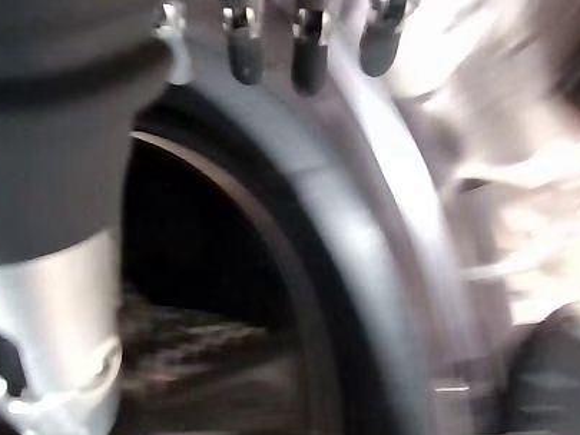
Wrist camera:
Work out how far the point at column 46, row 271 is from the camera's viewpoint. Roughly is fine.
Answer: About 74 millimetres
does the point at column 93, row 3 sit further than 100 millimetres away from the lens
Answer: No
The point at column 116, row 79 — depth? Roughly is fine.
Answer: About 59 millimetres
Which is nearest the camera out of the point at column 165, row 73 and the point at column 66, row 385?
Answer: The point at column 165, row 73
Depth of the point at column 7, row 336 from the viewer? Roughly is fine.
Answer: About 81 millimetres
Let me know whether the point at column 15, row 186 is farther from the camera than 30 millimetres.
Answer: Yes
